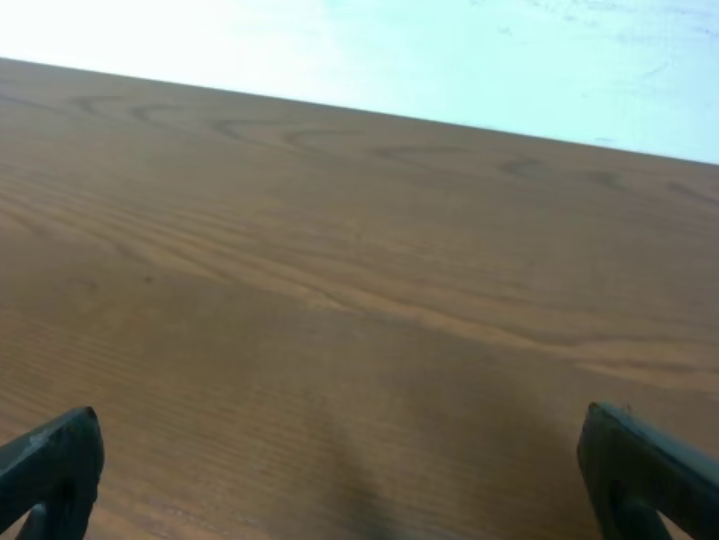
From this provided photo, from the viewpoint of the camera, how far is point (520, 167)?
516mm

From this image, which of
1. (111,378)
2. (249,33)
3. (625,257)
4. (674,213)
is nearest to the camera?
(111,378)

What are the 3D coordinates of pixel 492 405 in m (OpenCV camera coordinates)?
(0.077, 0.079, 0.285)

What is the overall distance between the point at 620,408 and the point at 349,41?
477 mm

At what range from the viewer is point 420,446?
26.2cm

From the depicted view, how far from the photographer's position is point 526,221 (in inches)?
17.25

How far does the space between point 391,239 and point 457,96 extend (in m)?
0.261

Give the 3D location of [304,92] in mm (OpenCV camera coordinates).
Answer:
(-71, -229, 622)

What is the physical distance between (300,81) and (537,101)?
287 mm

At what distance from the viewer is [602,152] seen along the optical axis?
55.4 cm

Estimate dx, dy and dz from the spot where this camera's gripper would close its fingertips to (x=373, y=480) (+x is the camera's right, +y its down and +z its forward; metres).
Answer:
(0.012, 0.072, 0.151)

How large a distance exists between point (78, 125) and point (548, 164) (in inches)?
20.88

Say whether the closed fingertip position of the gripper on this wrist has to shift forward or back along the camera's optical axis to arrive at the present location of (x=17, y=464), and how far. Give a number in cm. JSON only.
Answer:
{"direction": "back", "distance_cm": 2.6}

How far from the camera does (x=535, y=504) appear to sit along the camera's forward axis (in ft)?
0.793

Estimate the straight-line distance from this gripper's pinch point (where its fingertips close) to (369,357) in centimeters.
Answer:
21.4

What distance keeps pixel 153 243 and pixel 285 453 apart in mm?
216

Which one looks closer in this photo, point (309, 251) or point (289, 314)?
point (289, 314)

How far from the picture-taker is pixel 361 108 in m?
0.614

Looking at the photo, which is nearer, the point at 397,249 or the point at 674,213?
the point at 397,249

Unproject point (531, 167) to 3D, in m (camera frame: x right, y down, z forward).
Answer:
(0.179, -0.108, 0.517)

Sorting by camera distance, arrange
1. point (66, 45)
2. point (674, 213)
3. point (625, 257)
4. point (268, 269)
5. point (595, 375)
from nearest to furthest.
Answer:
1. point (595, 375)
2. point (268, 269)
3. point (625, 257)
4. point (674, 213)
5. point (66, 45)

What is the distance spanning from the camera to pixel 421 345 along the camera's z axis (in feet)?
1.043

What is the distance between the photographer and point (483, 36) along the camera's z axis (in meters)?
0.531

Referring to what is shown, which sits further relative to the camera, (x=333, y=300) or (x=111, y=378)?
(x=333, y=300)

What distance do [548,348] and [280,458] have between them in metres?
0.186

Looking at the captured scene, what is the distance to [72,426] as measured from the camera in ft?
0.273

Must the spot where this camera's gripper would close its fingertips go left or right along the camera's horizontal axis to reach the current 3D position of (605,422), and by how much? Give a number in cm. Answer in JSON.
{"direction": "right", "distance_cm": 4.9}
